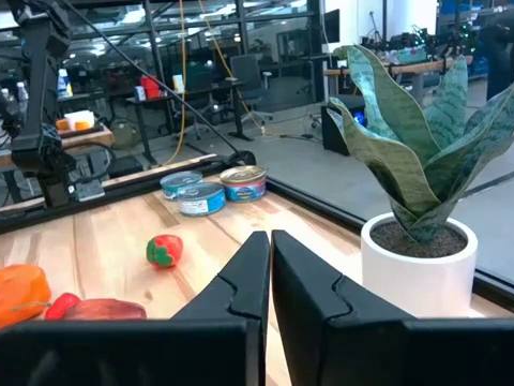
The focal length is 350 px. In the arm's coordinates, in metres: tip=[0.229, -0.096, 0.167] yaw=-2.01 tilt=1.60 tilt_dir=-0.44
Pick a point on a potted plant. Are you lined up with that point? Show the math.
Potted plant: at (426, 150)
Spot straight below the gripper: below the picture
Error right in the picture ~ 0.124 m
Error up in the picture ~ 0.160 m
Picture right, in the arm's axes = (cos(yaw), sin(yaw)) = (cos(-2.01), sin(-2.01)) = (-0.425, -0.905)
Picture up, in the arm's axes = (-sin(yaw), cos(yaw)) = (0.905, -0.425)
Move = error right * picture right + error up * picture up = 0.124 * (-0.425, -0.905) + 0.160 * (0.905, -0.425) = (0.092, -0.180) m
Target = tip + move = (0.229, -0.096) + (0.092, -0.180) = (0.321, -0.276) m
Distance to move = sqrt(0.092**2 + (-0.180)**2) = 0.202 m
Lined up (within 0.02 m)? 0.202 >= 0.02, so no
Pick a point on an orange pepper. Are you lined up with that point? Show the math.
Orange pepper: at (12, 293)
Spot straight below the gripper: below the picture
Error right in the picture ~ -0.282 m
Error up in the picture ~ 0.214 m
Picture right, in the arm's axes = (cos(yaw), sin(yaw)) = (cos(-2.01), sin(-2.01)) = (-0.425, -0.905)
Picture up, in the arm's axes = (-sin(yaw), cos(yaw)) = (0.905, -0.425)
Move = error right * picture right + error up * picture up = -0.282 * (-0.425, -0.905) + 0.214 * (0.905, -0.425) = (0.314, 0.164) m
Target = tip + move = (0.229, -0.096) + (0.314, 0.164) = (0.543, 0.068) m
Distance to move = sqrt(0.314**2 + 0.164**2) = 0.354 m
Lined up (within 0.02 m)? 0.354 >= 0.02, so no
